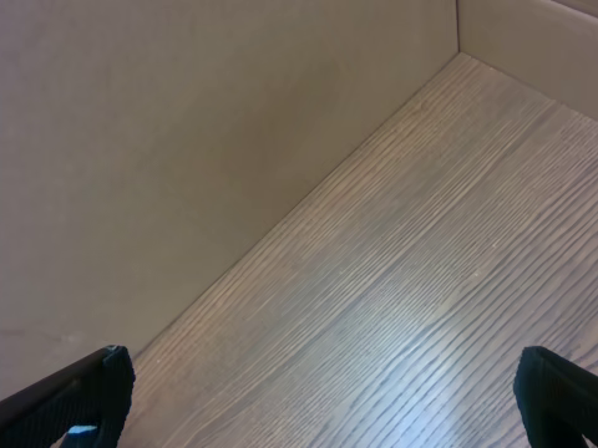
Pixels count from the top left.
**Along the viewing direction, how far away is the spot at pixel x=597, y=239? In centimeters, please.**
44.0 cm

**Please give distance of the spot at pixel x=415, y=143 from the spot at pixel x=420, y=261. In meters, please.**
0.177 m

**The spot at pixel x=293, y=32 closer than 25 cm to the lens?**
no

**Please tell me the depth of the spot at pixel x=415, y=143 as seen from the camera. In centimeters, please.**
57.2 cm

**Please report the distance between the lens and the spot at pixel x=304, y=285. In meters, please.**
0.552 m

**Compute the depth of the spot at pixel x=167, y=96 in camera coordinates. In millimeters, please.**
375 mm

